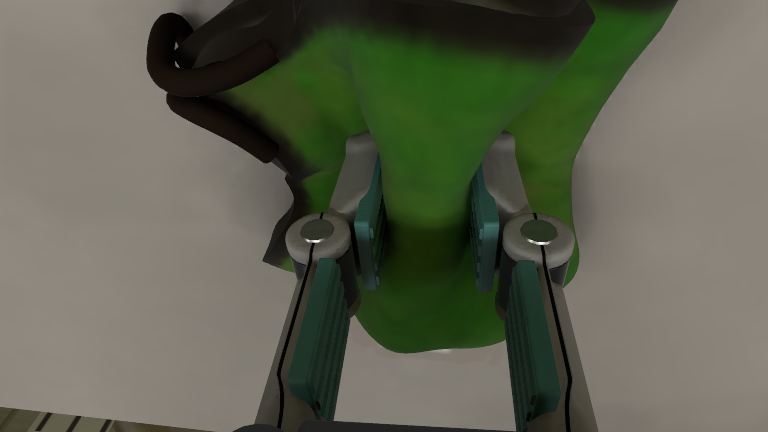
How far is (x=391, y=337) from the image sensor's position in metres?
0.145

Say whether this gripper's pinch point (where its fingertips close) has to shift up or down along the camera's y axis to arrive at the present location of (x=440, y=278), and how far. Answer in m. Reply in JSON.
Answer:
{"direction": "down", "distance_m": 0.024}

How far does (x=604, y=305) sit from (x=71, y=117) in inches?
8.95

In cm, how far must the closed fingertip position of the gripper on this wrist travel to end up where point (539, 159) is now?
3.5

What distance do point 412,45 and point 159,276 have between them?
0.621 ft

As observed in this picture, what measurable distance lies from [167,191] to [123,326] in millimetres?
112

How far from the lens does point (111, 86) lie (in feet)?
0.521

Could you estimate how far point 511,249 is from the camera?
9.8cm

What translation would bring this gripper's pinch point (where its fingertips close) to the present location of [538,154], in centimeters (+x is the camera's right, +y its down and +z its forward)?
(3.3, -1.1, 0.1)

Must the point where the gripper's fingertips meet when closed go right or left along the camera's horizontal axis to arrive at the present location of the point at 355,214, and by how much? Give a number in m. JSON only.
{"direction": "left", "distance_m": 0.020}

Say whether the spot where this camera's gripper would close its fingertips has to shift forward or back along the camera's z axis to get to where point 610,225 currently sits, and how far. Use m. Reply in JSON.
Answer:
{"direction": "forward", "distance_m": 0.039}

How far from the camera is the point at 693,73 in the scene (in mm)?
136

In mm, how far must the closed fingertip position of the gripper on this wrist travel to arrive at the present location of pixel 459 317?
39

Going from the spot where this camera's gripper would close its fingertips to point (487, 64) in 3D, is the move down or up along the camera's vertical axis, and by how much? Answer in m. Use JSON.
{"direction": "up", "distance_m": 0.019}

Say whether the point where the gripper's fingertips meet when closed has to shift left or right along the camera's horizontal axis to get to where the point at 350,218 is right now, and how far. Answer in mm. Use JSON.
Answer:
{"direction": "left", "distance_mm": 21}

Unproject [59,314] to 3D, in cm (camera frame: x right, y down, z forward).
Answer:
(-17.8, 5.4, 25.2)

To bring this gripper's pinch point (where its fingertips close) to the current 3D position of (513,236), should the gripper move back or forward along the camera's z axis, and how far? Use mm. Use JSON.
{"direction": "back", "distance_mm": 36}

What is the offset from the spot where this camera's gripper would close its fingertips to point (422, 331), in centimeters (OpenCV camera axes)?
(-0.1, 4.3, 0.6)

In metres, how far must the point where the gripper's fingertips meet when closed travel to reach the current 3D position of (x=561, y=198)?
0.045

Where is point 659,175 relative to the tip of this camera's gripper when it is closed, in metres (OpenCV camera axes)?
(0.082, -0.007, 0.023)
